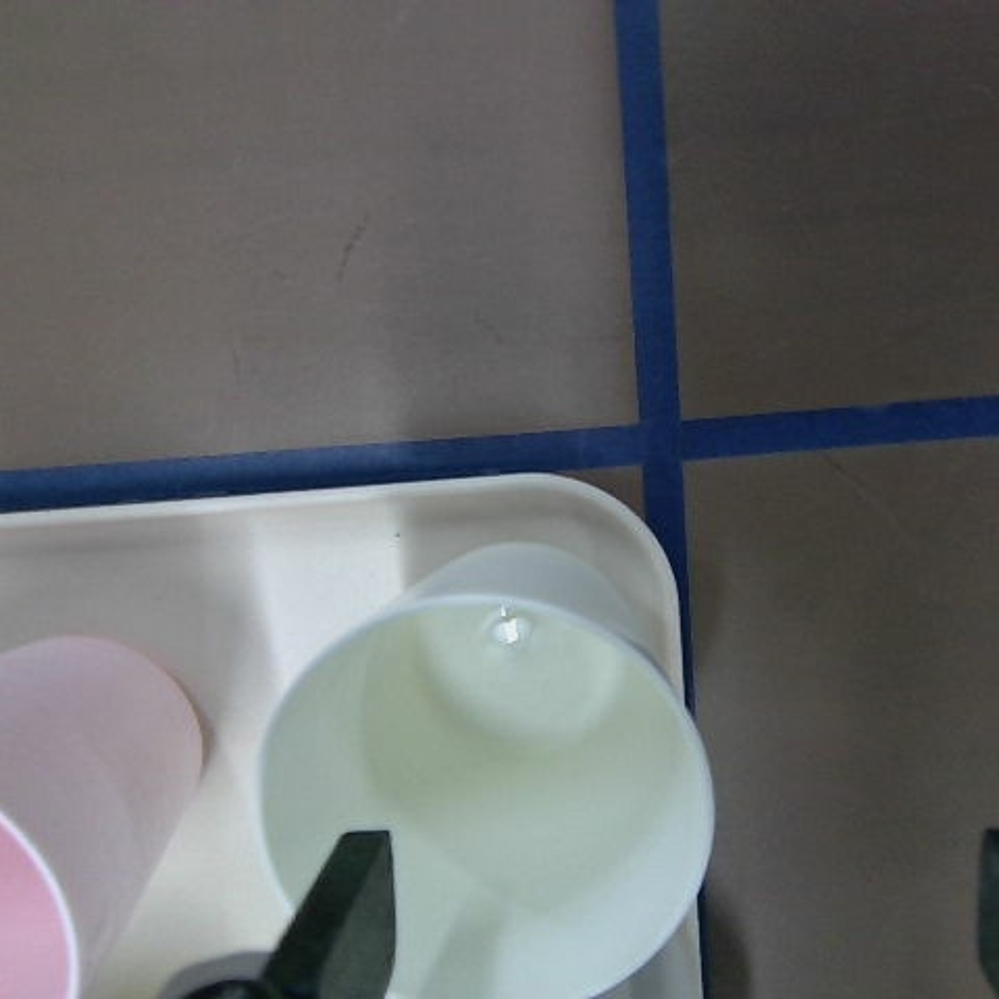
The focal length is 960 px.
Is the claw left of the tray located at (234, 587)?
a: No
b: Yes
a
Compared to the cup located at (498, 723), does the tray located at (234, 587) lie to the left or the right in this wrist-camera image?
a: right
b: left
b
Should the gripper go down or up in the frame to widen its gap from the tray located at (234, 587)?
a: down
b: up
a
